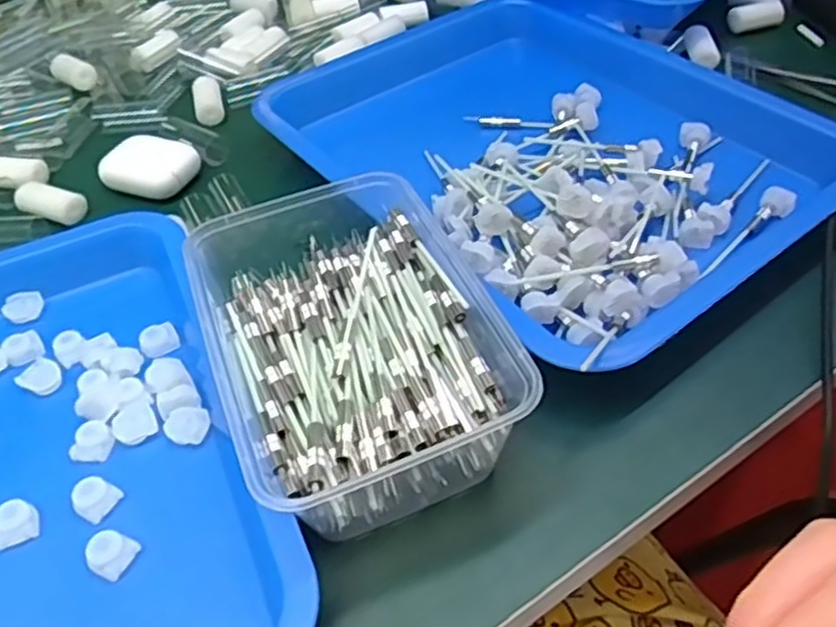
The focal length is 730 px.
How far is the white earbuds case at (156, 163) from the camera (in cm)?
47.8
